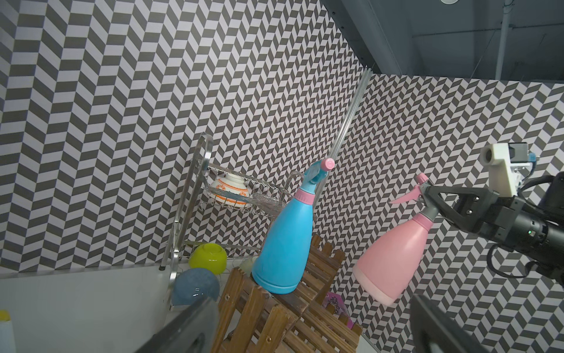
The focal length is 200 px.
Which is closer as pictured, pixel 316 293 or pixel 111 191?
pixel 316 293

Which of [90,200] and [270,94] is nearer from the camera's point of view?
[90,200]

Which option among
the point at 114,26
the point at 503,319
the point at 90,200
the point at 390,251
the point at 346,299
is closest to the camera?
the point at 390,251

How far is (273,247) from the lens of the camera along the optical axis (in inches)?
11.47

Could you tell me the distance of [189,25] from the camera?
474 mm

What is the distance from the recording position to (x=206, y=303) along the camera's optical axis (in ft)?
0.290

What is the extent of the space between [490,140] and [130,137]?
1017 millimetres

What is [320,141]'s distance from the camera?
0.904m

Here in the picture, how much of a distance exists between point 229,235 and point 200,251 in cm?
18.7

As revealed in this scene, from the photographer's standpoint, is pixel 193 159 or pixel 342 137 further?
pixel 342 137

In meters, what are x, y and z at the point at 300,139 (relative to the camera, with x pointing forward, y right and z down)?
(0.831, 0.023, -0.186)

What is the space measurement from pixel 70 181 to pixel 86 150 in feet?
0.251

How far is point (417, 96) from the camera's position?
29.81 inches

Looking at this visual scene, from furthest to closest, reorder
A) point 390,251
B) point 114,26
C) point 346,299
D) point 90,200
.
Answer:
point 346,299, point 90,200, point 114,26, point 390,251

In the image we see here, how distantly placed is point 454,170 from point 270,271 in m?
0.691

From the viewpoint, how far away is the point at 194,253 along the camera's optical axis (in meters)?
0.605

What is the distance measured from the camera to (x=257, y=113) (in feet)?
2.204

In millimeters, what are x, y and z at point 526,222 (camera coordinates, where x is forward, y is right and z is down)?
(266, 314, 45)

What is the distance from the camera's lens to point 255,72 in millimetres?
617

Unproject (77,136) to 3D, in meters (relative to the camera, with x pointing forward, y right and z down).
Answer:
(0.422, -0.470, -0.101)

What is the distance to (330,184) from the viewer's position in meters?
0.927

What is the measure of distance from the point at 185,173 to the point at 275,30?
496 millimetres

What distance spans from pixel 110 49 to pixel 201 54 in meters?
0.181
